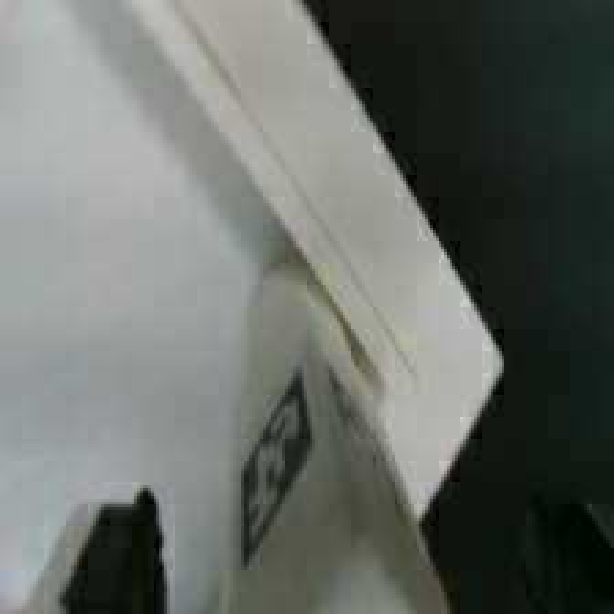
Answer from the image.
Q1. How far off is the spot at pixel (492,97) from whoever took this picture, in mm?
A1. Looks like 150 mm.

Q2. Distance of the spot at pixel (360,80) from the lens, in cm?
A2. Somewhere near 14.1 cm.

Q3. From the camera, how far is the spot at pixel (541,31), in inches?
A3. Maybe 5.8 in.

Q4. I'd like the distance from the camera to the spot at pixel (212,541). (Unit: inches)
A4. 6.4 in from the camera.

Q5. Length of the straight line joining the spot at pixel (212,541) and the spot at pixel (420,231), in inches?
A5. Best guess: 3.9 in.

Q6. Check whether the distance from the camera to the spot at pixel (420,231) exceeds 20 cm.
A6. no

